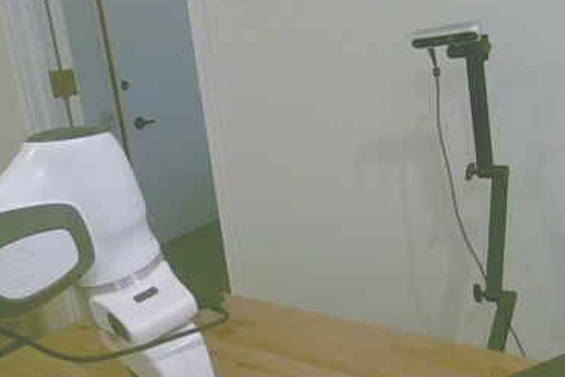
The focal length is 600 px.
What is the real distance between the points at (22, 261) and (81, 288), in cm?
8.6
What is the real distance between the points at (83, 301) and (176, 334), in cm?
9.5
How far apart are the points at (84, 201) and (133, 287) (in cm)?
8.8
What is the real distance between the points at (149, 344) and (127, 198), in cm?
12.4
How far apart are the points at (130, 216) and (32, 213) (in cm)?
8.5
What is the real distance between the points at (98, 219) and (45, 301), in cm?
7.8
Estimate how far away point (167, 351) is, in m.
0.501
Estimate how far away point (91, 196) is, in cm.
49.4
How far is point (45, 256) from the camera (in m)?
0.462
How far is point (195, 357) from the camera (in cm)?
51.1
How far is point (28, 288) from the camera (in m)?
0.458
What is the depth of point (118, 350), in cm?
62.4
